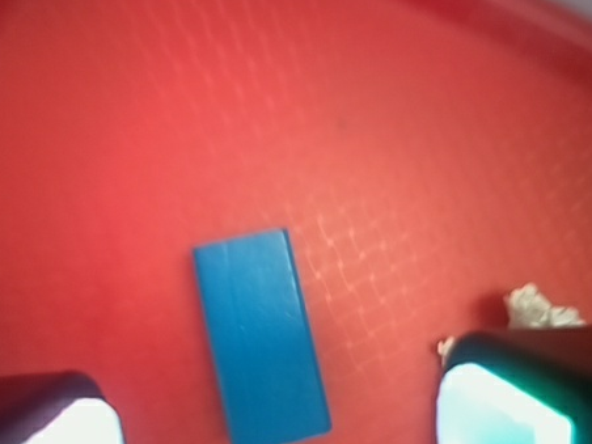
Relative to the camera, the spot at <328, 343> sits at a depth of 14 cm.
The 3D distance between the spot at <24, 8> and the spot at <366, 56> comes to 12 cm.
Along the camera's viewing axis, the spot at <119, 146> is 14 cm out.
The real-world distance between the spot at <223, 359> and the spot at <72, 56> is approximately 11 cm.
From the lens, the spot at <72, 56> is about 14 cm away.
The depth of the spot at <223, 359> is 13 cm.
The distance from the camera to the spot at <56, 312> is 13 cm.
